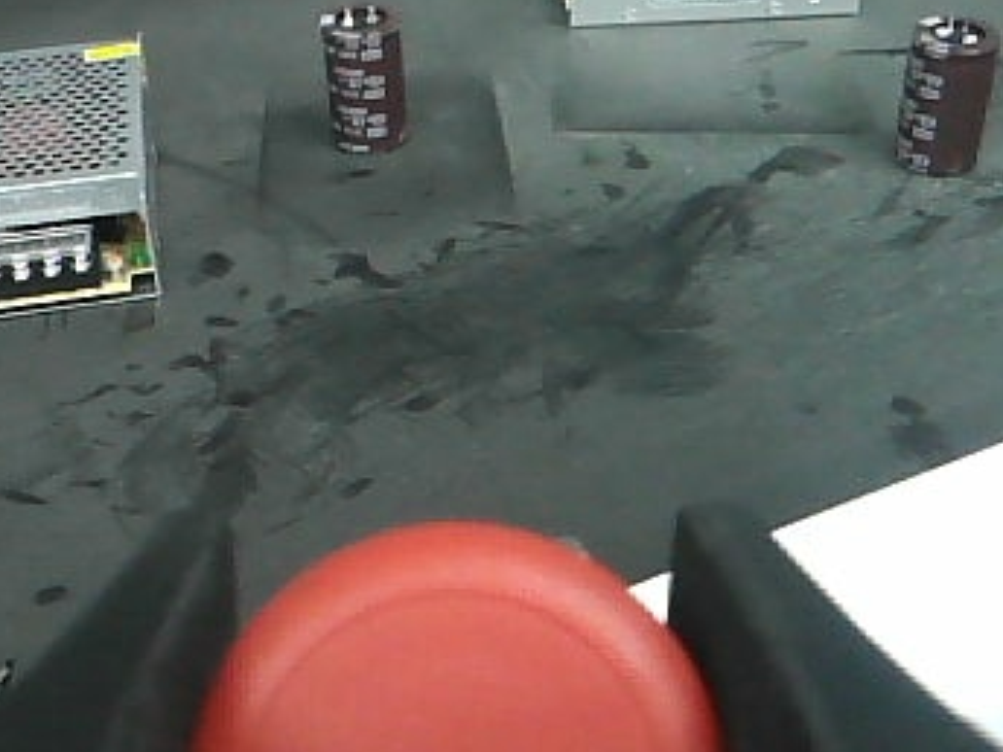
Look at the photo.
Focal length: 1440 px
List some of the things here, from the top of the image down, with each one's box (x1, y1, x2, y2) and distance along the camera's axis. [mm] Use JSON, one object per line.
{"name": "black cylindrical capacitor", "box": [321, 3, 408, 154], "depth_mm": 531}
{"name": "black cylindrical capacitor", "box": [895, 15, 1000, 175], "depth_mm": 499}

